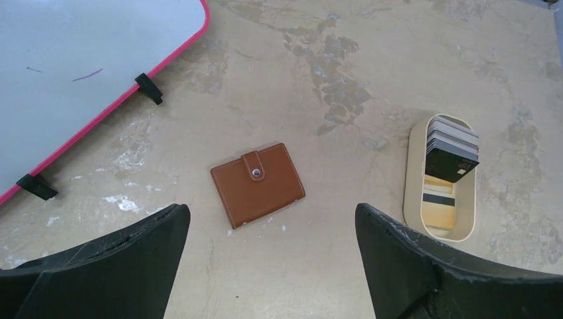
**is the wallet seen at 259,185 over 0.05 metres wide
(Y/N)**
Y.

